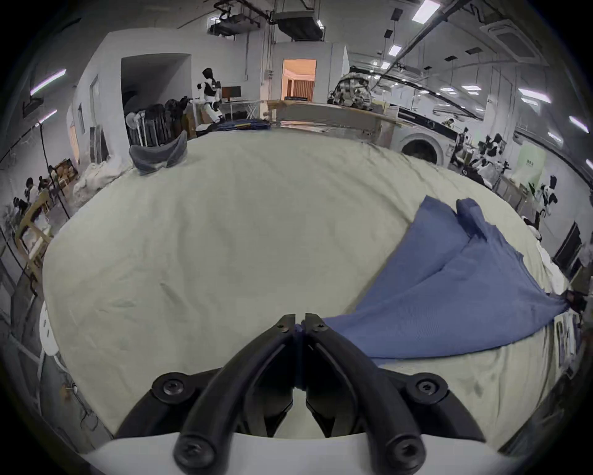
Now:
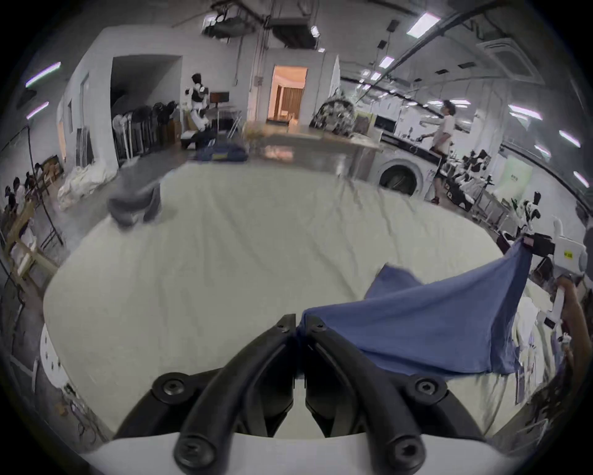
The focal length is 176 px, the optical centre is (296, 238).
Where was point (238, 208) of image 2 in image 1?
[267, 154]
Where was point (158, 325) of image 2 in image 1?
[170, 242]
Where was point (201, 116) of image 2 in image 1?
[215, 109]
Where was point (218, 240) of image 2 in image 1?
[248, 172]
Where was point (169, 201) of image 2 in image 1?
[193, 154]
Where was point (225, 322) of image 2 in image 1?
[257, 232]
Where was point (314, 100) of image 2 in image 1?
[326, 90]
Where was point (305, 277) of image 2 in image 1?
[345, 199]
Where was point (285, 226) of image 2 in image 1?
[317, 165]
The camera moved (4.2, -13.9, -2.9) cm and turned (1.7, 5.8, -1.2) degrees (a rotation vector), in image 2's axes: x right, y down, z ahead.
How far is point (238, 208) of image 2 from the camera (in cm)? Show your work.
In image 1: (267, 154)
Lens distortion: too large to triangulate
Estimated depth ≈ 47.6 cm
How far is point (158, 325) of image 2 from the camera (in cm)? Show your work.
In image 1: (170, 242)
Lens distortion: too large to triangulate
Estimated depth ≈ 21.2 cm
